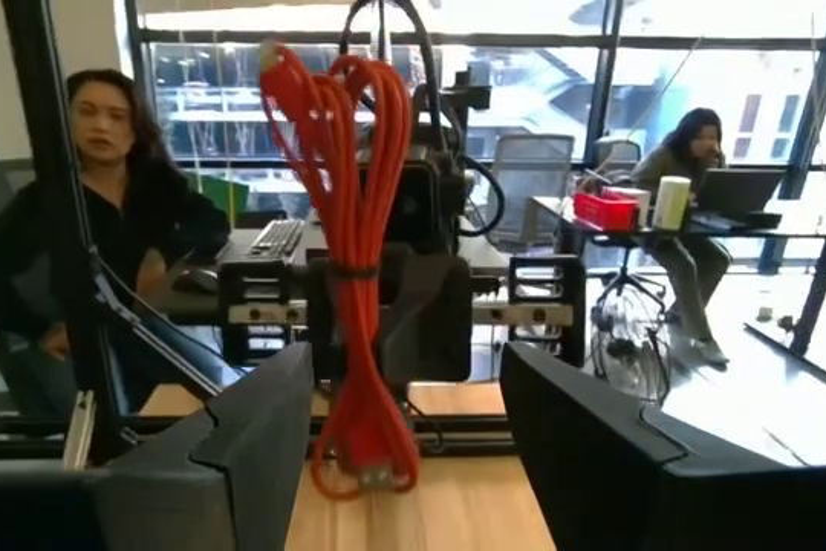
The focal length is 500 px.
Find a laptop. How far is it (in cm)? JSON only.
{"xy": [736, 190], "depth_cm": 230.6}
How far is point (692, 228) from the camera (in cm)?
219.8
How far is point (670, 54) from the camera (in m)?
3.290
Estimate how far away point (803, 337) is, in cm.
281.8
